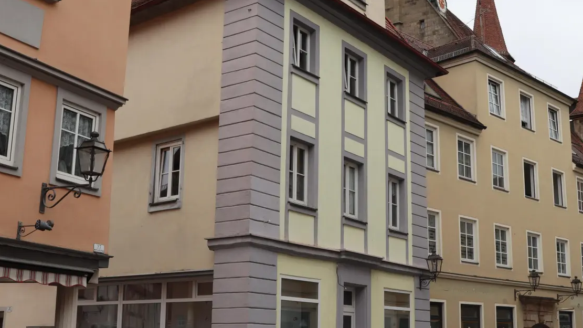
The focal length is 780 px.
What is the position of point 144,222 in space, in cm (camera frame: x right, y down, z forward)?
(-319, 127, 1720)

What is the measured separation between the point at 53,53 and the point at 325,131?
22.5ft

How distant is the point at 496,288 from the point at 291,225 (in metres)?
12.5

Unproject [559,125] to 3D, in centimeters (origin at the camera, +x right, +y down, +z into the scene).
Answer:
(1084, -155, 3099)

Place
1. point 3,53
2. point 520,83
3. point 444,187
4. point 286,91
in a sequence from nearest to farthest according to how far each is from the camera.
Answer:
point 3,53 < point 286,91 < point 444,187 < point 520,83

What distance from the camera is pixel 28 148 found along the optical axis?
11.3 metres

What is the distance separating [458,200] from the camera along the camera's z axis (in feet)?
81.7

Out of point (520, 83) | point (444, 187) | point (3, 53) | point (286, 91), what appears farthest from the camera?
point (520, 83)

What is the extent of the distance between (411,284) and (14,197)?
11214 millimetres

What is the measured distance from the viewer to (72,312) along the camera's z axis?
12.0 metres

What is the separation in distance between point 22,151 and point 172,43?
7.04m

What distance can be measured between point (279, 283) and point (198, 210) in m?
2.33

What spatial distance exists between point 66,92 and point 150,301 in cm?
636

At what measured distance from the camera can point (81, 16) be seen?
41.0 ft

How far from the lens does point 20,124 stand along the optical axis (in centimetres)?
1127

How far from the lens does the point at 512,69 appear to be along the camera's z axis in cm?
2818

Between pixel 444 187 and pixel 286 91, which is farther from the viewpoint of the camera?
pixel 444 187

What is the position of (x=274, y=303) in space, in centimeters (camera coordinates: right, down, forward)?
(-32, 270, 1522)

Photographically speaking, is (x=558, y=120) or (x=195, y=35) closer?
(x=195, y=35)

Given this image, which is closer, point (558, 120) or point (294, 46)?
point (294, 46)

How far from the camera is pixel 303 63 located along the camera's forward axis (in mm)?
17262

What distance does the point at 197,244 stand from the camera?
52.7 ft

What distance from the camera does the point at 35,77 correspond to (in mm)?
11597
